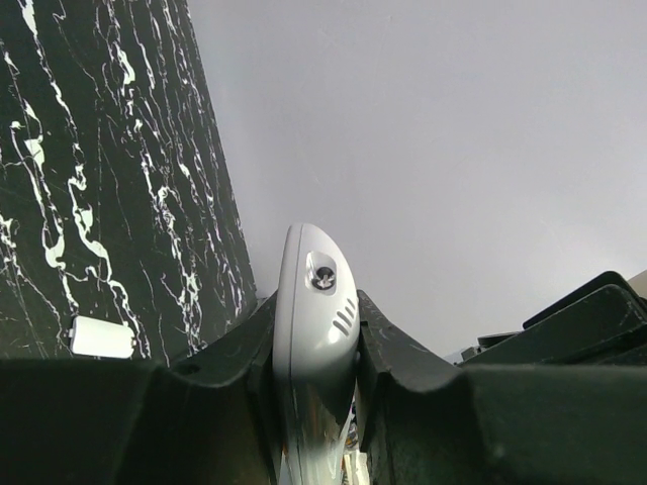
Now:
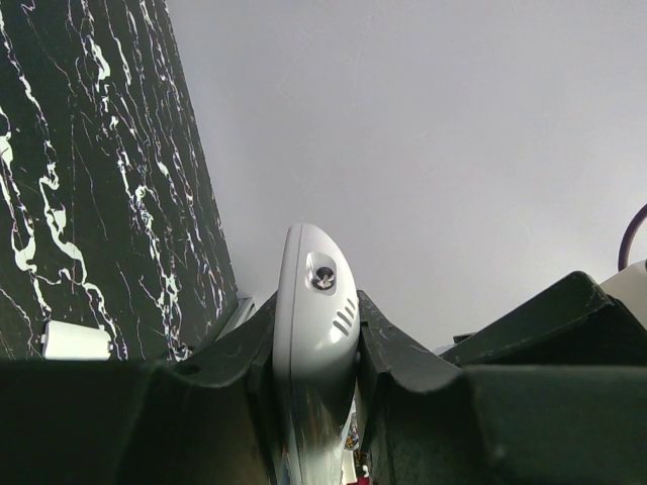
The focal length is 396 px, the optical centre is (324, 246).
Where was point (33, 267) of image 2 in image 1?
[62, 264]
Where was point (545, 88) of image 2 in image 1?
[568, 86]
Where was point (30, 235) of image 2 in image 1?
[60, 234]
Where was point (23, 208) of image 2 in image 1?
[53, 208]
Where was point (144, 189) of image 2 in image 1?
[166, 190]
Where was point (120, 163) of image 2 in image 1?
[144, 164]
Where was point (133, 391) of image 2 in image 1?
on the gripper
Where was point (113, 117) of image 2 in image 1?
[137, 120]
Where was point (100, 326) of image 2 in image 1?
[124, 323]
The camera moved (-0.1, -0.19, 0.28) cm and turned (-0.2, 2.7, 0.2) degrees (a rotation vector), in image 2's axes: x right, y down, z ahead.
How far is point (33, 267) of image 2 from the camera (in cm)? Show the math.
In image 1: (62, 264)
Lens distortion: small
Corrected for the turn = (62, 264) rotated by (0.2, -2.7, -0.2) degrees = (34, 264)
Shift in y = 264 − 267 = -3 px, too small to triangulate
Depth ≈ 27.4 cm
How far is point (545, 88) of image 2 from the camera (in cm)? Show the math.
In image 1: (568, 86)
Lens distortion: small
Corrected for the turn = (568, 86) rotated by (0.2, -2.7, -0.2) degrees = (543, 88)
Shift in x = 543 − 545 = -2 px, too small to triangulate
Depth ≈ 70.3 cm
